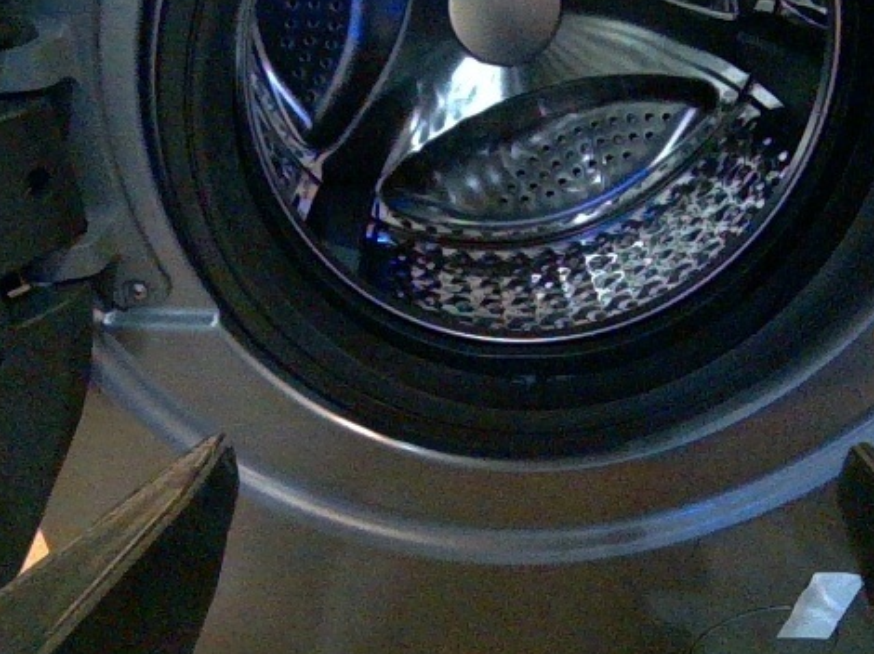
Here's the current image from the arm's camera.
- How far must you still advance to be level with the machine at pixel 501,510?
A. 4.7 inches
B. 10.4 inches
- B
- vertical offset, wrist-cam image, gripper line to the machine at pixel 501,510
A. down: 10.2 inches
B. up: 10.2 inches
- A
